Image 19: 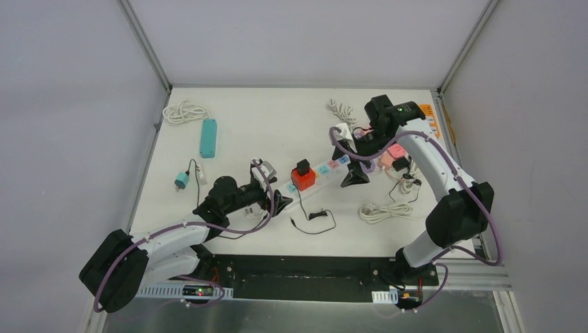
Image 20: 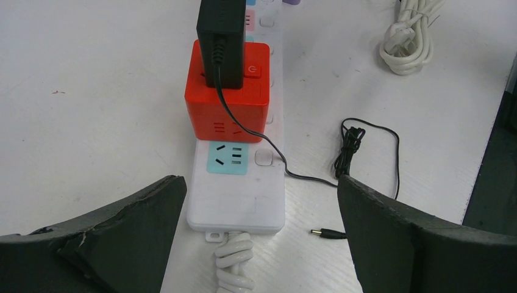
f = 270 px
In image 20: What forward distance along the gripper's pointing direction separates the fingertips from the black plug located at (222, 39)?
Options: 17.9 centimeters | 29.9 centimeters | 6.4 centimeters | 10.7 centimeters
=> 6.4 centimeters
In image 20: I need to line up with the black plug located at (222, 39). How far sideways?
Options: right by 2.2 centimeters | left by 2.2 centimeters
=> left by 2.2 centimeters
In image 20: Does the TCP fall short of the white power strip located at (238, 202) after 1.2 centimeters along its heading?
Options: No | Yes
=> Yes
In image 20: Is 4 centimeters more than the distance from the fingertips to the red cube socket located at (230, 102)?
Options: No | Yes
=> No
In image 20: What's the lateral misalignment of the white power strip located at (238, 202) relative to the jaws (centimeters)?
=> Left by 1.9 centimeters.
